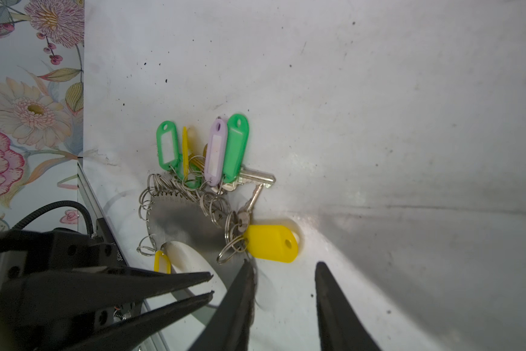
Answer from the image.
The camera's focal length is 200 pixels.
Query: Robot, how far are your fingertips from the yellow tag at <271, 242>?
[A] 4 cm
[B] 9 cm
[C] 6 cm
Result: A
